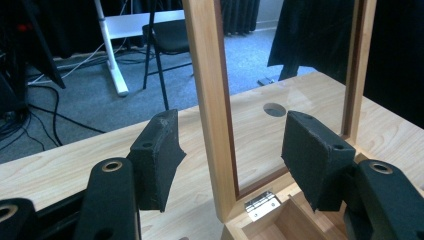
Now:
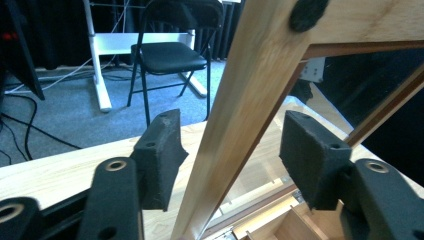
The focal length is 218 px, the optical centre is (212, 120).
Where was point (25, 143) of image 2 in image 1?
[54, 130]
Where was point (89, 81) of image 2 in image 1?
[104, 67]
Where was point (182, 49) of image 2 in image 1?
hidden
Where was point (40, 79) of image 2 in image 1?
[58, 68]
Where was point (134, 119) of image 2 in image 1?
[151, 101]
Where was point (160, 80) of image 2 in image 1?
[172, 60]
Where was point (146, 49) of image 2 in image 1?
[158, 29]
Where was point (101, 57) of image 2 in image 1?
[113, 41]
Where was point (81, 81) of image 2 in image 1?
[96, 67]
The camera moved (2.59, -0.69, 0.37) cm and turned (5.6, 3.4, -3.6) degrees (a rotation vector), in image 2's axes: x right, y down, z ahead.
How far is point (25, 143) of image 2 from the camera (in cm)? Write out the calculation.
In image 1: (54, 130)
Lens distortion: small
Corrected for the turn = (54, 130) rotated by (-5.6, -3.4, 3.6) degrees = (31, 142)
Disparity in x = 31 - 25 = 6 px, too small to triangulate
Depth ≈ 112.7 cm
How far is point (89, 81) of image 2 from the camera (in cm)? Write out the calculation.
In image 1: (104, 67)
Lens distortion: small
Corrected for the turn = (104, 67) rotated by (-5.6, -3.4, 3.6) degrees = (93, 81)
Disparity in x = 93 - 89 = 4 px, too small to triangulate
Depth ≈ 169.3 cm
